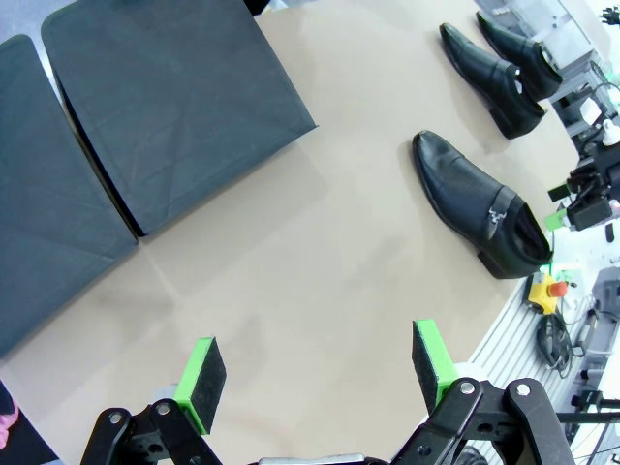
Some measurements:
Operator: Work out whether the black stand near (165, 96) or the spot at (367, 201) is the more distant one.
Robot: the spot at (367, 201)
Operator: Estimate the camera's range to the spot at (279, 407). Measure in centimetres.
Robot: 35.7 cm
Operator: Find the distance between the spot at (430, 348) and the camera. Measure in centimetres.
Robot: 11.3 cm
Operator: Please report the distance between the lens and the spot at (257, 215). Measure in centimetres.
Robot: 39.0 cm
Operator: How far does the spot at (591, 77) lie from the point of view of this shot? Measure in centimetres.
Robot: 167.4 cm
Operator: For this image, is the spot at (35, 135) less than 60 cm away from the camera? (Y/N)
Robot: Y
